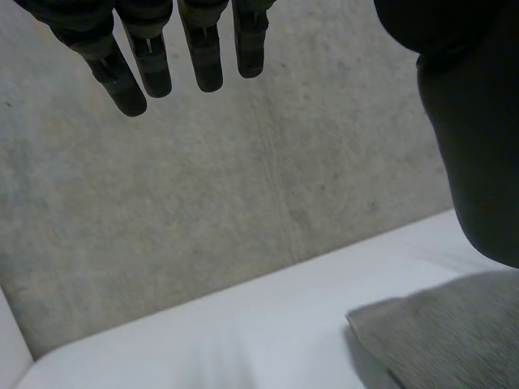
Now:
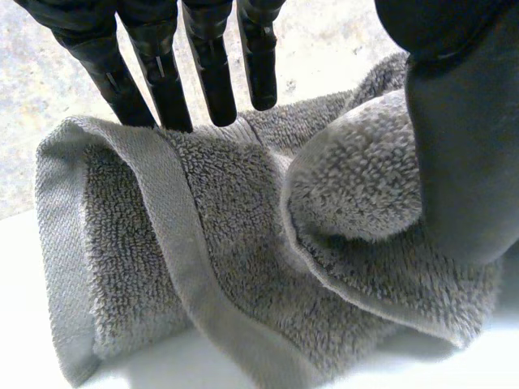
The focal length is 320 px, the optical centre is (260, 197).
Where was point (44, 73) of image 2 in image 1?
[155, 206]
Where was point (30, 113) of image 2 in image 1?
[140, 239]
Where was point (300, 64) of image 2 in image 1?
[383, 186]
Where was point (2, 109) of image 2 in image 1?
[119, 237]
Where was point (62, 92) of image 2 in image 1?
[167, 222]
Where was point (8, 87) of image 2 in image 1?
[126, 220]
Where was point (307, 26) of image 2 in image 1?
[391, 151]
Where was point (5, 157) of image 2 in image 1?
[115, 276]
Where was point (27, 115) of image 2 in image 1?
[137, 241]
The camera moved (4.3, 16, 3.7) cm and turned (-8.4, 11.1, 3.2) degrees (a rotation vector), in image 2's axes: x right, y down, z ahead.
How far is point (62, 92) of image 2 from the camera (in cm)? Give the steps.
Match in image 1: (167, 222)
Lens distortion: small
Without the rotation = (167, 222) rotated by (8.4, -11.1, -3.2) degrees = (95, 182)
Parallax in y = 182 - 92 = 90 px
Pixels from centre = 182 - 197 = -15 px
Depth = (focal length × move down - pixels from centre × move ahead) / parallax = (320 × 16 - (-15) × 3.7) / 90 = (5120 - (-55.5)) / 90 = 5175.5 / 90 = 57.5 cm
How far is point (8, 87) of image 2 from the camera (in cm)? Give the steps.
Match in image 1: (126, 220)
Lens distortion: small
Without the rotation = (126, 220) rotated by (8.4, -11.1, -3.2) degrees = (46, 183)
Parallax in y = 183 - 87 = 96 px
Pixels from centre = 183 - 197 = -14 px
Depth = (focal length × move down - pixels from centre × move ahead) / parallax = (320 × 16 - (-14) × 3.7) / 96 = (5120 - (-51.8)) / 96 = 5171.8 / 96 = 53.9 cm
